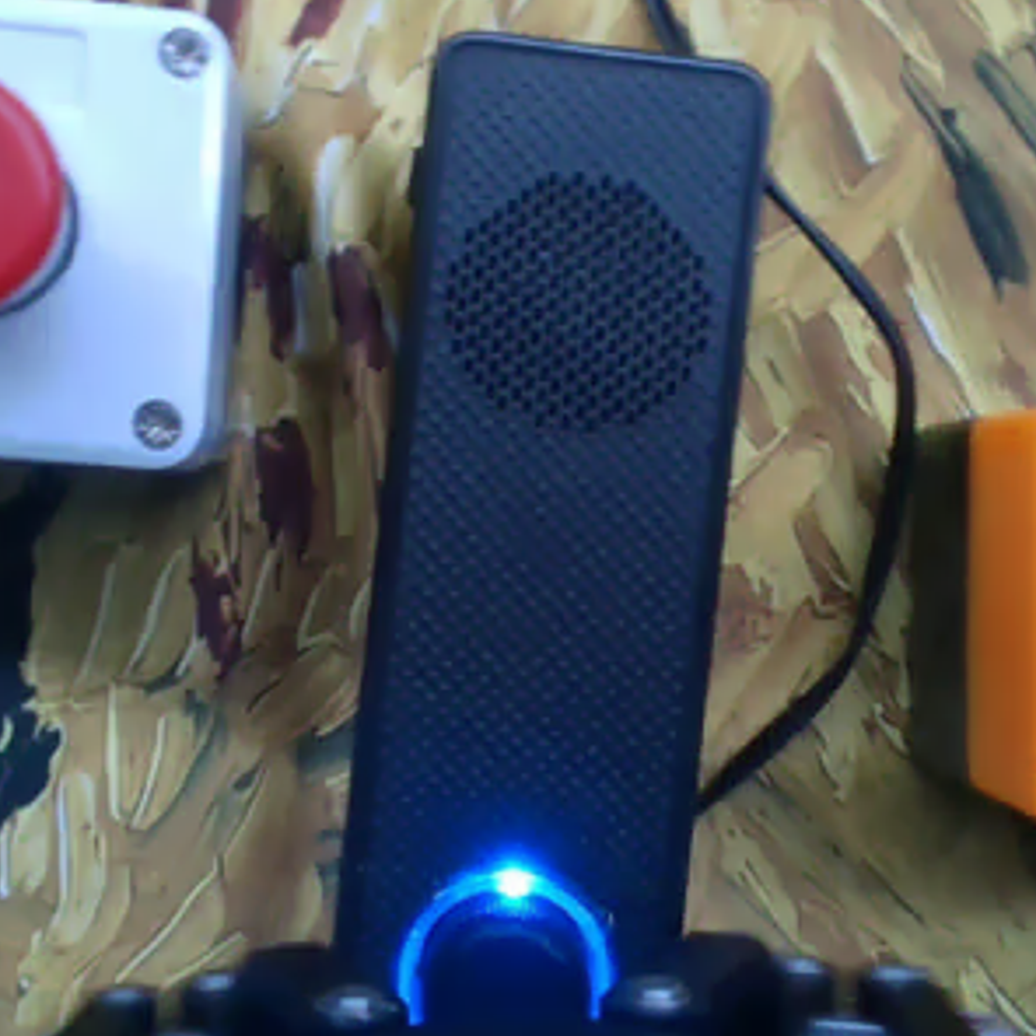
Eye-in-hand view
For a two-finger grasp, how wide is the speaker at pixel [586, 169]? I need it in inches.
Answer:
2.3 inches
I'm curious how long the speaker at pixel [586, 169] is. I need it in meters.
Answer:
0.147 meters
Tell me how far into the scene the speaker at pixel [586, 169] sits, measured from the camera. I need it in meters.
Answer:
0.268 meters
